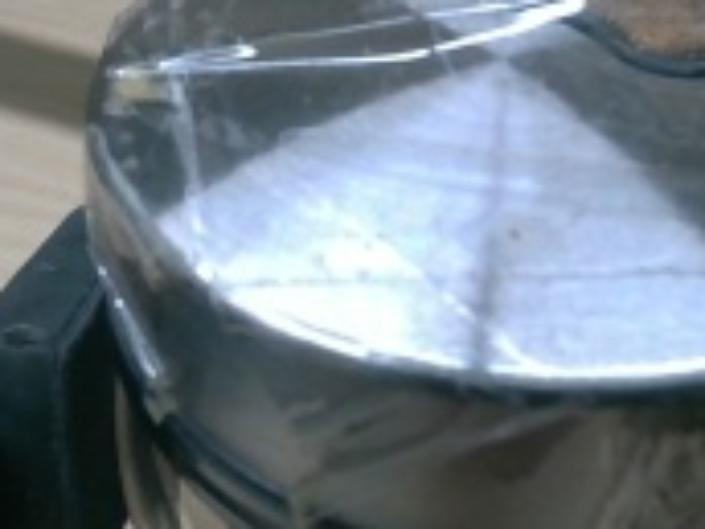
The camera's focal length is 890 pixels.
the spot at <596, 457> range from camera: 5.5 cm
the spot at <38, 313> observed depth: 7.4 cm
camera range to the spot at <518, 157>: 6.5 cm
